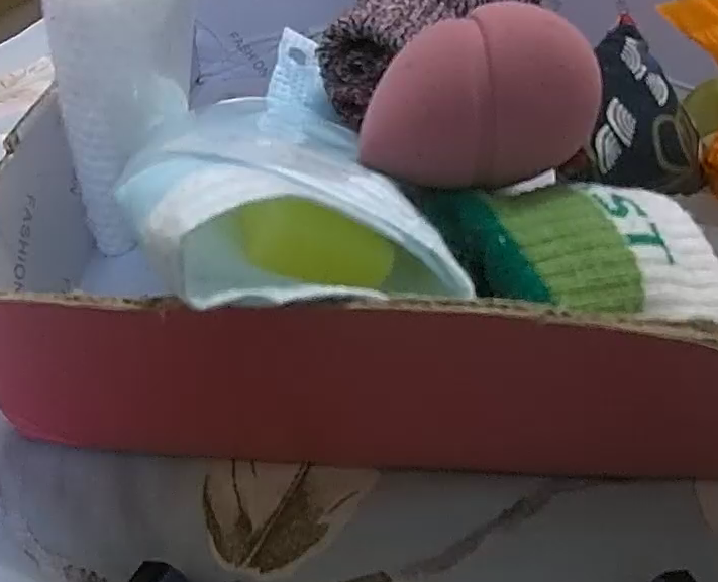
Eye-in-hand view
How far from the camera would you say the point at <350, 431> is? No need to be exact. Answer: Roughly 102 millimeters.
How far from the camera would you say the point at <528, 150> is? No need to be exact. Answer: Roughly 113 millimeters.
How far from the camera would you say the point at <611, 255> is? No need to be exact. Answer: Roughly 105 millimeters.
